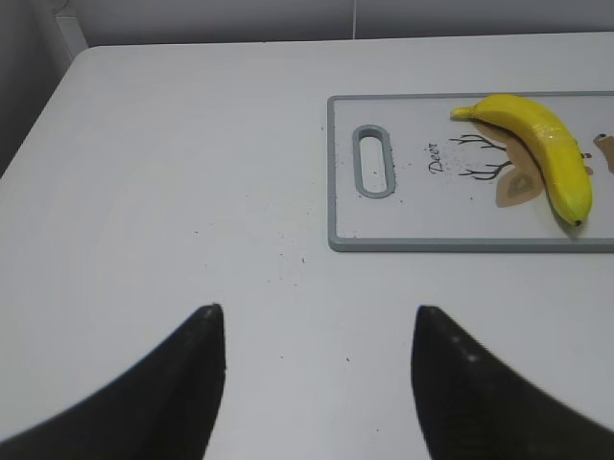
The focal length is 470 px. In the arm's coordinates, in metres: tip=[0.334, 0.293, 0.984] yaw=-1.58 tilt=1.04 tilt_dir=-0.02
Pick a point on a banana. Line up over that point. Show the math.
Banana: pixel (553, 146)
Where the gripper would land: below the image
Error right in the image ≈ 0.230 m
Error up in the image ≈ 0.286 m
Image right, in the arm's axes = (cos(yaw), sin(yaw)) = (cos(-1.58), sin(-1.58)) = (-0.009, -1.000)
Image up, in the arm's axes = (-sin(yaw), cos(yaw)) = (1.000, -0.009)
Move = error right · image right + error up · image up = 0.230 · (-0.009, -1.000) + 0.286 · (1.000, -0.009) = (0.284, -0.233) m
New position = tip + move = (0.334, 0.293) + (0.284, -0.233) = (0.618, 0.060) m
Distance to move = √(0.284² + (-0.233)²) = 0.367 m
Lined up before moving (within 0.02 m)? 0.367 ≥ 0.02, so no
